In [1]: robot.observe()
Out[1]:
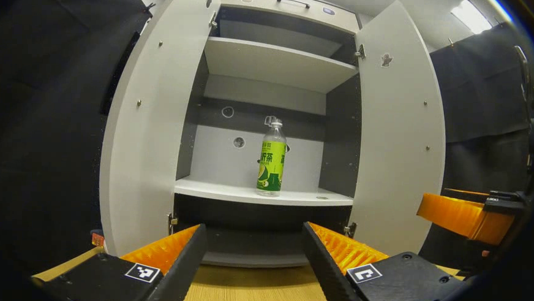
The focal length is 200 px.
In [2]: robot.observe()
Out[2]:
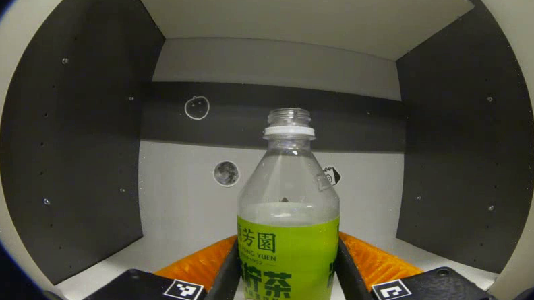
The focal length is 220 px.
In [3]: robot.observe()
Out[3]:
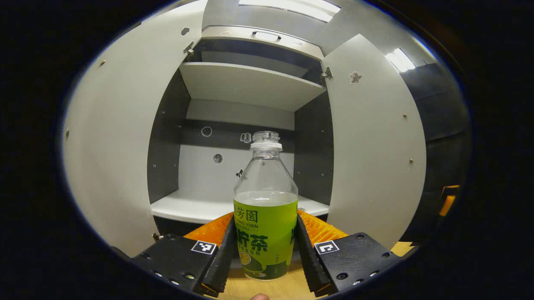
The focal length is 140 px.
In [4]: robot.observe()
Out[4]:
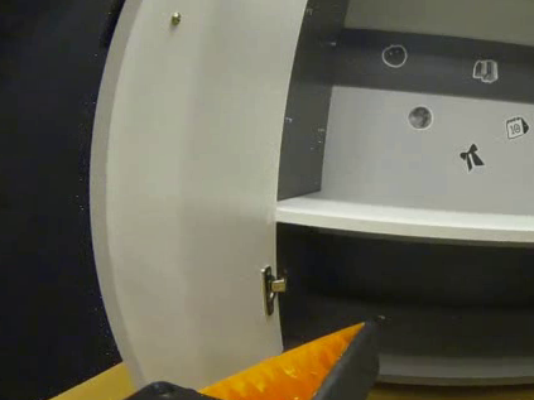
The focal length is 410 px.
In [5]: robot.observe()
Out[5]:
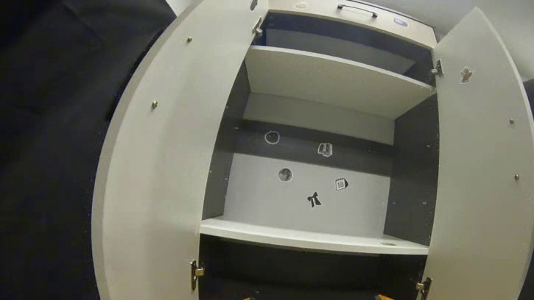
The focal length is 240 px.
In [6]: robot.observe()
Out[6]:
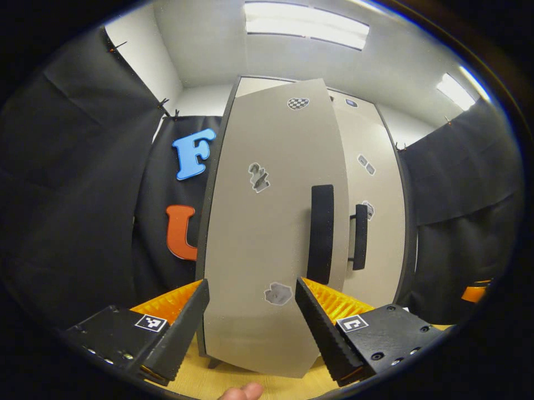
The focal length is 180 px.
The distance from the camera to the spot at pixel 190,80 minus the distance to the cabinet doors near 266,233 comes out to 122.2 centimeters.
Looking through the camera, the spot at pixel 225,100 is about 156.5 centimeters away.
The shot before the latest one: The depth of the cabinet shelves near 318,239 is 37.9 centimeters.
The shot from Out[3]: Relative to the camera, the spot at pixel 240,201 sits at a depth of 10.2 centimeters.
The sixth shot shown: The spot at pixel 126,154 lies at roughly 63.8 centimeters from the camera.
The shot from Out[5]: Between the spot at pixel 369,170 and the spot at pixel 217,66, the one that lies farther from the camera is the spot at pixel 369,170.
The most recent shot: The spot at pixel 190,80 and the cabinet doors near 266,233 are 226.0 centimeters apart.
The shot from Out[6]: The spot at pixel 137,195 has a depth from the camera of 75.7 centimeters.
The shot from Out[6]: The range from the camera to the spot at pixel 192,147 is 94.4 centimeters.
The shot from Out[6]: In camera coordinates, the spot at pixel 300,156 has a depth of 30.2 centimeters.
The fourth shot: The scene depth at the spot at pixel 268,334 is 40.0 centimeters.
